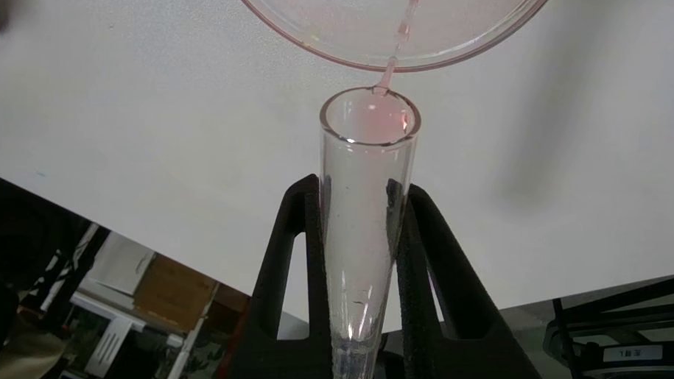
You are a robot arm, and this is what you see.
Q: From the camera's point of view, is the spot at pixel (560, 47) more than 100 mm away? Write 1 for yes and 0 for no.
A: 1
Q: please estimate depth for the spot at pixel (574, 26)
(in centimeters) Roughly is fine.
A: Around 16 cm
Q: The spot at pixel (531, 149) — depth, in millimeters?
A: Around 208 mm
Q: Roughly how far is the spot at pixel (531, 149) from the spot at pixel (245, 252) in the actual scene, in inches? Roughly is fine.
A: Around 11 in
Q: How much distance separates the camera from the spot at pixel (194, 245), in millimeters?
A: Around 441 mm
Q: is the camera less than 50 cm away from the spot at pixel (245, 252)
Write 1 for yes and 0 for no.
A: 1
